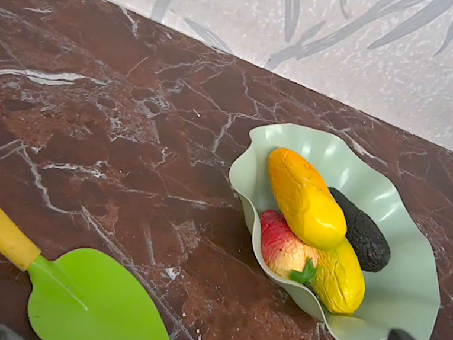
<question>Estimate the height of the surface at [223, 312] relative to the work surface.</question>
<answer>Its height is 0.000 metres.</answer>
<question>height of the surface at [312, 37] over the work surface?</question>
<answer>It's 0.062 metres up.</answer>
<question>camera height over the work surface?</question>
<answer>It's 0.294 metres up.</answer>
